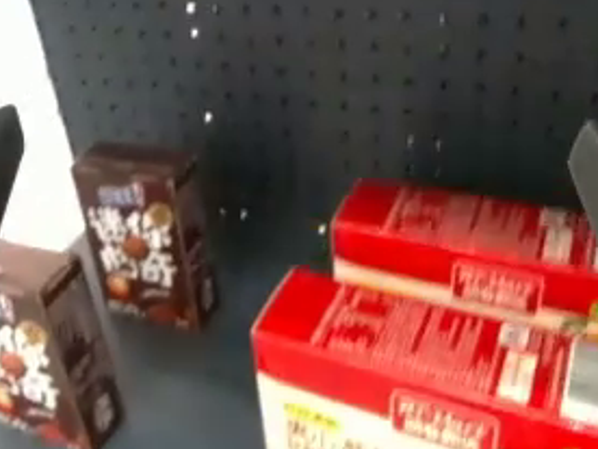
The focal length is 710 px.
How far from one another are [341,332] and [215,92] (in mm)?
289

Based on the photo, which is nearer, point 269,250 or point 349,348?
point 349,348

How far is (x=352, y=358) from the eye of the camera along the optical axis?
1.179 feet

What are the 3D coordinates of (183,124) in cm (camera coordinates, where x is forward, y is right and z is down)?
(62.4, -10.2, -8.9)

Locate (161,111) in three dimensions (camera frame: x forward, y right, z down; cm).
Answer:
(62.5, -12.2, -10.2)

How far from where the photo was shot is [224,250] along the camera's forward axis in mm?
658

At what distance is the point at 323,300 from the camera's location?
0.394 metres

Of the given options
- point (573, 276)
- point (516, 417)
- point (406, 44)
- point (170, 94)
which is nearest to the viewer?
point (516, 417)

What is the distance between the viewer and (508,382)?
341 mm

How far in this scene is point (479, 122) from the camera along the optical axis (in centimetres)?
51.4

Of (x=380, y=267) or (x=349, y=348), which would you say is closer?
(x=349, y=348)

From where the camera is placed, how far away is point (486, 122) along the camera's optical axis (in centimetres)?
51.2

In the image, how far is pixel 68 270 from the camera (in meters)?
0.428

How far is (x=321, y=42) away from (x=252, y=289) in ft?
0.722

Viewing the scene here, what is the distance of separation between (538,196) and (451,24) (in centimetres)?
14.0

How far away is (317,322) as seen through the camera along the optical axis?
38.2 centimetres

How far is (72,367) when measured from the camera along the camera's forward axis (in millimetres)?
450

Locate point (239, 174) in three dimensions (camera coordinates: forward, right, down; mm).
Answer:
(627, -52, -45)

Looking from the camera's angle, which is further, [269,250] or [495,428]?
[269,250]

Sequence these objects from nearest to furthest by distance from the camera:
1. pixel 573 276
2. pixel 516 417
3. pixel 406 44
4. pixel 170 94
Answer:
1. pixel 516 417
2. pixel 573 276
3. pixel 406 44
4. pixel 170 94

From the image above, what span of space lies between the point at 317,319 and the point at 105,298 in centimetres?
27.8

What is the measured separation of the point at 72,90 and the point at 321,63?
0.256 metres
